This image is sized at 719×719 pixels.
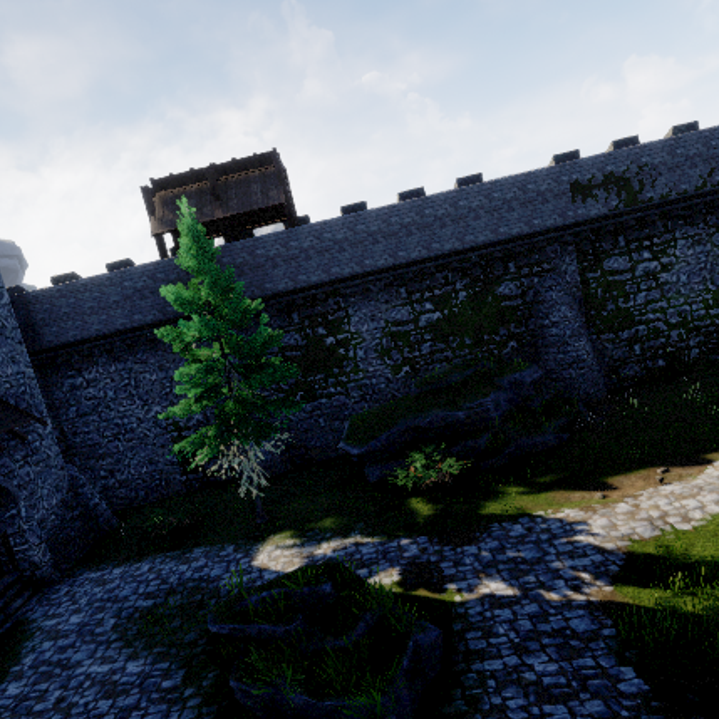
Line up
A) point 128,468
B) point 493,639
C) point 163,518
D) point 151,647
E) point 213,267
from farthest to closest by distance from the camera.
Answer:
point 128,468 → point 163,518 → point 213,267 → point 151,647 → point 493,639

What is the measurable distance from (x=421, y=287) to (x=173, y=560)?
15.2 meters

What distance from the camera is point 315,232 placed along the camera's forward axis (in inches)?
926

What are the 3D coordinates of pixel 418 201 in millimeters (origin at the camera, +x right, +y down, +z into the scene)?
(2506, -6770, 23522)

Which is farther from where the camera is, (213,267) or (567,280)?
(567,280)

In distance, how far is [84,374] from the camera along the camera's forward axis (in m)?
24.4

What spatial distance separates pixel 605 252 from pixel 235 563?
20366 mm

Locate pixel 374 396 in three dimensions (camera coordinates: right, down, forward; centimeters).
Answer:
(68, 174, 2502)

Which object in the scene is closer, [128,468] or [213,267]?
[213,267]

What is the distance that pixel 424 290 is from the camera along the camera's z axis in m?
24.5

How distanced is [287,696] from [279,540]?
8.29 m

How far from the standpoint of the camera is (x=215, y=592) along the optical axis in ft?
47.1

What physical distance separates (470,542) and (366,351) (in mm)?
12449

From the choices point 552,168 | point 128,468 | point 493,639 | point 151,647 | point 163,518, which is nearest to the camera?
point 493,639

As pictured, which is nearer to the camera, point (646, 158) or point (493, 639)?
point (493, 639)

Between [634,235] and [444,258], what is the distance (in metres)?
8.48

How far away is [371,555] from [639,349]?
17.7 metres

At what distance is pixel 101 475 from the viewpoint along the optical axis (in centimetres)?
2506

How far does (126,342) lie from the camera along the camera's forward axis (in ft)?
78.7

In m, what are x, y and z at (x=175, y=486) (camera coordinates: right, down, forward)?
(-8.85, 6.11, 25.24)

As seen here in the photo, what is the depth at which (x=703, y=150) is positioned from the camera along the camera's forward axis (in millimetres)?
23659

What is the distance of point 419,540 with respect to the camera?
46.7ft

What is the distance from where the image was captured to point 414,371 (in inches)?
981
